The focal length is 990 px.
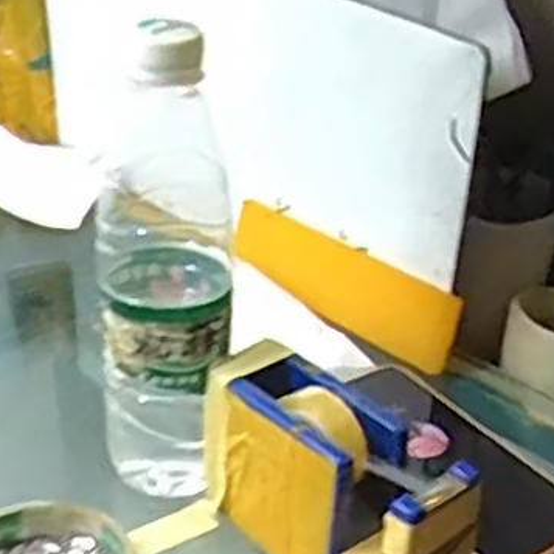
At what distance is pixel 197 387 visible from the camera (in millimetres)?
468

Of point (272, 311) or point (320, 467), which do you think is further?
point (272, 311)

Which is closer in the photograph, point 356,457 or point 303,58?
point 356,457

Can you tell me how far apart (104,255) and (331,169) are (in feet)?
0.819

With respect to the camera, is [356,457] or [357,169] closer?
[356,457]

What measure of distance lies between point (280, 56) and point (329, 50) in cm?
4.5

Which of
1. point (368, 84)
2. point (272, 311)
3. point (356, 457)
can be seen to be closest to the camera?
point (356, 457)

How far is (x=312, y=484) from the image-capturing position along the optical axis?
1.387ft

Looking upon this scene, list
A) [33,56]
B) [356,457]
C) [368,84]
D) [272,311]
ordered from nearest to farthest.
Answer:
[356,457]
[368,84]
[272,311]
[33,56]

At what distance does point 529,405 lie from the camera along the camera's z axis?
1.950 ft

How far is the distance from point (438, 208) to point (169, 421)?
21.9cm

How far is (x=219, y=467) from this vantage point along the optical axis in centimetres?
47.9

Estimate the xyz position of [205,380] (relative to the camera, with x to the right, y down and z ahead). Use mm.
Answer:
(-34, 49, 466)

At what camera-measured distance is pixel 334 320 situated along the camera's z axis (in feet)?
2.194

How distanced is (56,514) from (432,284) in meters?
0.277

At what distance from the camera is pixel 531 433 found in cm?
58.8

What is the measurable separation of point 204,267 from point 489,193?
25.2 cm

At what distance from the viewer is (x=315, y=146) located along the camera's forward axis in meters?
0.666

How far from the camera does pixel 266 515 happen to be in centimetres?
45.6

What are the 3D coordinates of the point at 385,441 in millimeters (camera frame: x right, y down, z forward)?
(48, 72, 433)

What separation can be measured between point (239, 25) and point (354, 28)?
10.2 cm

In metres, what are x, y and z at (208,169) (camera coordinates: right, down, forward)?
(-0.050, -0.077, 0.737)

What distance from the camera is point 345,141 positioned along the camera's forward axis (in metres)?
0.644
